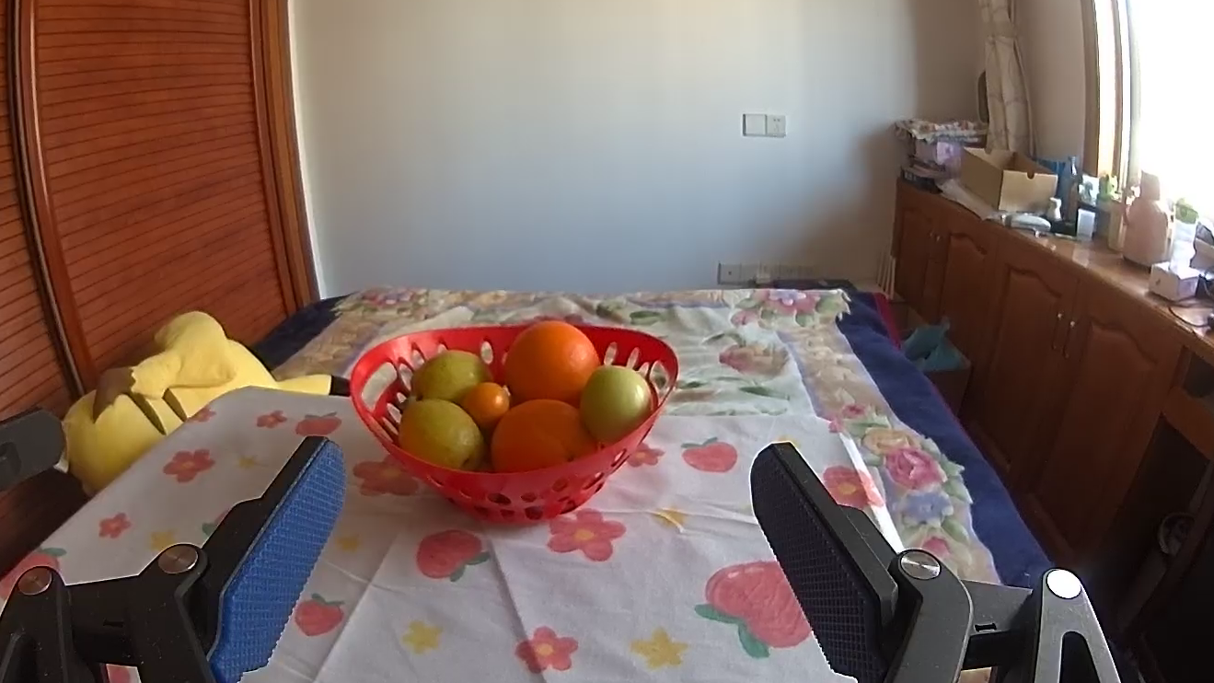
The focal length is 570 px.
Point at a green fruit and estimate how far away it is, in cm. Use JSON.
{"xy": [617, 402], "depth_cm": 37.0}
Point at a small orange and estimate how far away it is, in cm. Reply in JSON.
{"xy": [535, 435], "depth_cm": 37.8}
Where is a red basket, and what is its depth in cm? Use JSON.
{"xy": [514, 498], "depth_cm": 34.4}
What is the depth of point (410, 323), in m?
1.400
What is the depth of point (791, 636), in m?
0.272
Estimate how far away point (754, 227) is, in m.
2.164
